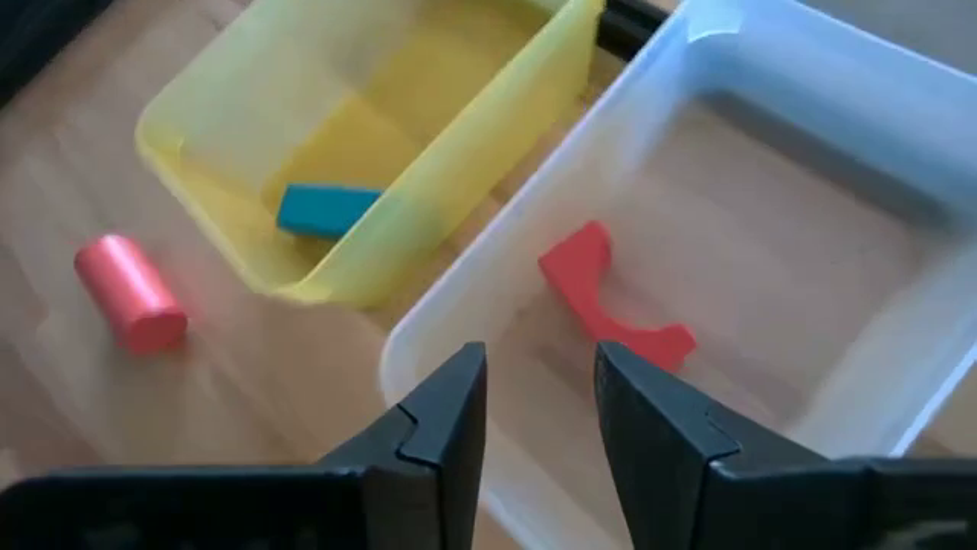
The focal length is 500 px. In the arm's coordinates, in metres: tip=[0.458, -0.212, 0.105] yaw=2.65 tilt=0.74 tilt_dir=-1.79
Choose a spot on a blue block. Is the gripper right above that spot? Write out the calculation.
Blue block: at (324, 207)
Spot straight below the gripper: (584, 407)
Error right in the picture ≈ -0.120 m
Error up in the picture ≈ 0.097 m
Picture right, in the arm's axes = (cos(yaw), sin(yaw)) = (cos(2.65), sin(2.65)) = (-0.882, 0.472)
Picture up, in the arm's axes = (-sin(yaw), cos(yaw)) = (-0.472, -0.882)
Move = error right * picture right + error up * picture up = -0.120 * (-0.882, 0.472) + 0.097 * (-0.472, -0.882) = (0.060, -0.142) m
Goal = tip + move = (0.458, -0.212) + (0.060, -0.142) = (0.518, -0.354) m
Length of the move = sqrt(0.060^2 + (-0.142)^2) = 0.154 m
Lined up (within 0.02 m)? 0.154 >= 0.02, so no
